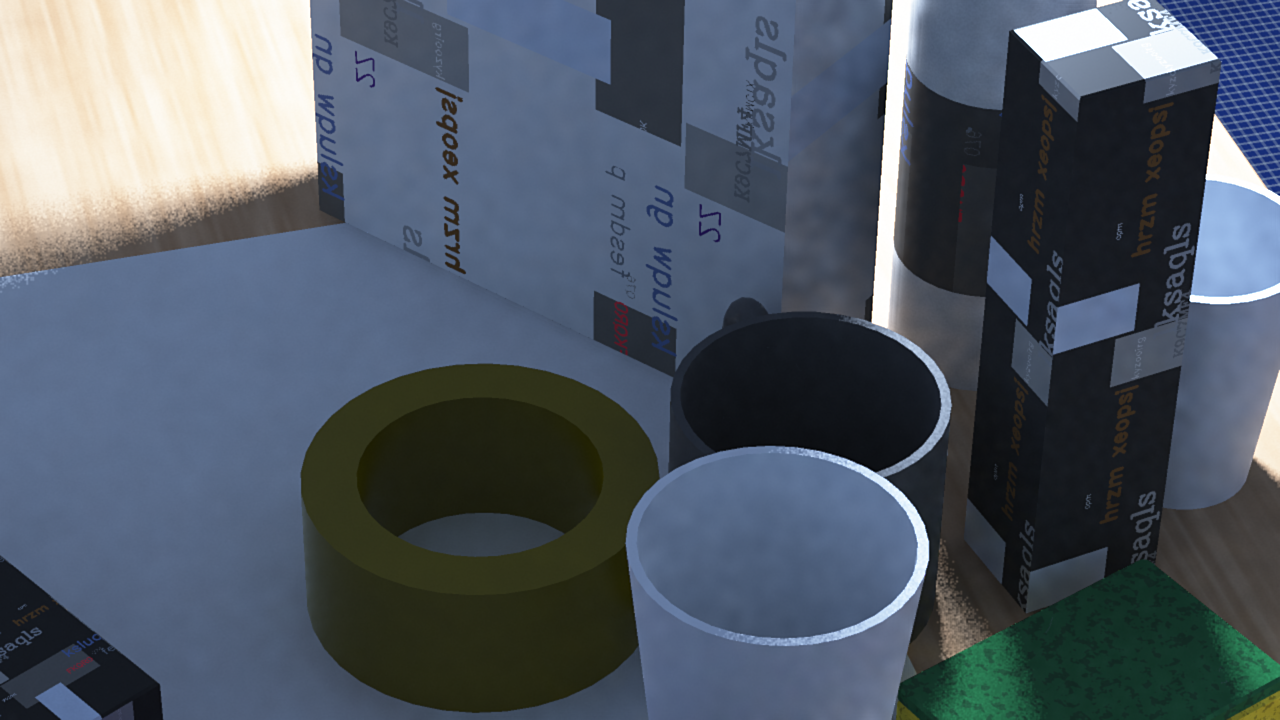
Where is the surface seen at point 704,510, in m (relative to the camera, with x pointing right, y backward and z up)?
(0.018, -1.067, -0.043)

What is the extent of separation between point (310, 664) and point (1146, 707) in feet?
0.839

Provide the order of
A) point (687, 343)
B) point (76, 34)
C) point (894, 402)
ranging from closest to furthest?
1. point (894, 402)
2. point (687, 343)
3. point (76, 34)

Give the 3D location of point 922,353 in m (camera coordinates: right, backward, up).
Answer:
(0.087, -1.159, 0.002)

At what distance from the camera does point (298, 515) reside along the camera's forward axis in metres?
1.213

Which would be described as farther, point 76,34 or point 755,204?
point 76,34

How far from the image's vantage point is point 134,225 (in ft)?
4.384

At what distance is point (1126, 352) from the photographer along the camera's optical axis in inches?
44.51

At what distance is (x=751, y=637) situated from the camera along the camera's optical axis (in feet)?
3.290

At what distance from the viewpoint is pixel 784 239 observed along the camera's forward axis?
120.3cm

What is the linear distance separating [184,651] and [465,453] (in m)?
0.111

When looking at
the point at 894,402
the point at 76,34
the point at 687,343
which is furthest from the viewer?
the point at 76,34

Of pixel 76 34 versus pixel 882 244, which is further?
pixel 76 34

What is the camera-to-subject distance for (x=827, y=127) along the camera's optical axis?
119.7cm

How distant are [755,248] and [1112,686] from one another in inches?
7.61

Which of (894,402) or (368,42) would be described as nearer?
(894,402)

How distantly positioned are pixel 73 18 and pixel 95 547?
1.018 ft

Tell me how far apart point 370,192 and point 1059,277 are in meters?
0.311

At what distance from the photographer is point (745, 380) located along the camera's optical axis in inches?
46.57

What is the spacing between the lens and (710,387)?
3.849 feet

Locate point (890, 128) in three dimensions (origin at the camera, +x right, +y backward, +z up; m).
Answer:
(0.093, -1.390, 0.086)

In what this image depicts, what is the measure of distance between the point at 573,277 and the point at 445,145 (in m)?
0.063

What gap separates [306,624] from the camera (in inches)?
46.15
